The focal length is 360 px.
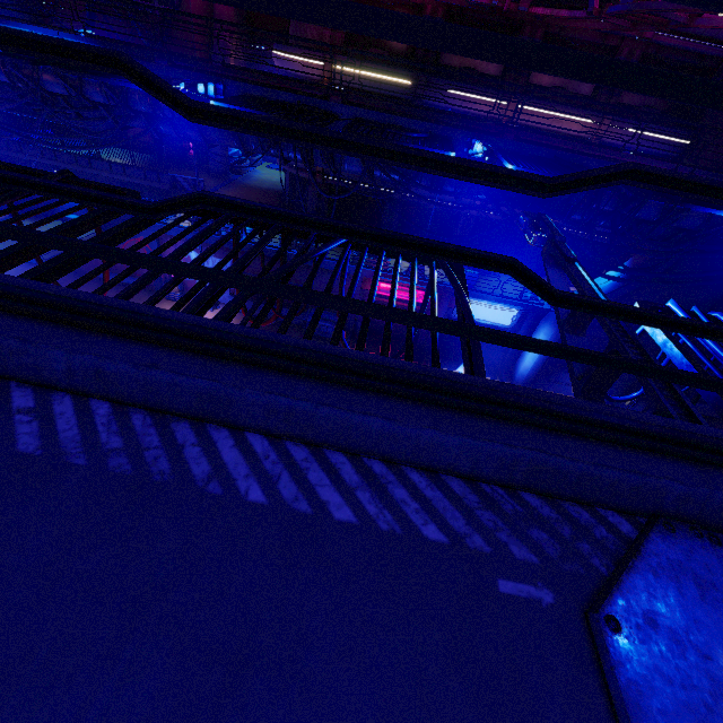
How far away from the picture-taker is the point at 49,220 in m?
2.88

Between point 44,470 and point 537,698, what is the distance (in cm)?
153

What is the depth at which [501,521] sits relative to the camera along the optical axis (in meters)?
1.25

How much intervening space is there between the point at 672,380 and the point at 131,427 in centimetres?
190

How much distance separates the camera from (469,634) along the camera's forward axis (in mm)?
985

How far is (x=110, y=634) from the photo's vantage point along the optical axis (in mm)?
865

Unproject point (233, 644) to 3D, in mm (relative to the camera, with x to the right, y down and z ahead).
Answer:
(-315, 695, 888)

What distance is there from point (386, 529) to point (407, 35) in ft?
4.29

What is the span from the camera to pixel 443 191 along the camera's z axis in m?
13.4

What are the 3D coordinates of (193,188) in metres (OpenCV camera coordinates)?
(-12.32, -12.73, 26.55)

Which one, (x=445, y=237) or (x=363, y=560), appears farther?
(x=445, y=237)

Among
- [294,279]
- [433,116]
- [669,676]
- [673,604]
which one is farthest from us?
[294,279]

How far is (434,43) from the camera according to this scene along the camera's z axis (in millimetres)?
790

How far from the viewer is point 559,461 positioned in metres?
1.33

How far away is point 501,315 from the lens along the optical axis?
70.1ft

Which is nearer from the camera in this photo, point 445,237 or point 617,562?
point 617,562

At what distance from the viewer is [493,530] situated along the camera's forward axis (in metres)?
1.22

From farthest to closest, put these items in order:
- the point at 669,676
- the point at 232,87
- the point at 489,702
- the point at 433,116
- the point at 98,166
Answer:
the point at 98,166 > the point at 433,116 > the point at 232,87 > the point at 669,676 > the point at 489,702

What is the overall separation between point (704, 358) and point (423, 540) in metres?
3.17

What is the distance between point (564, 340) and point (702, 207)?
10.1 metres

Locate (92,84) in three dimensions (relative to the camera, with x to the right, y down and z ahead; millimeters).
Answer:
(-8990, -9254, 12062)

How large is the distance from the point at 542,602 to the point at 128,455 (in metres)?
1.39
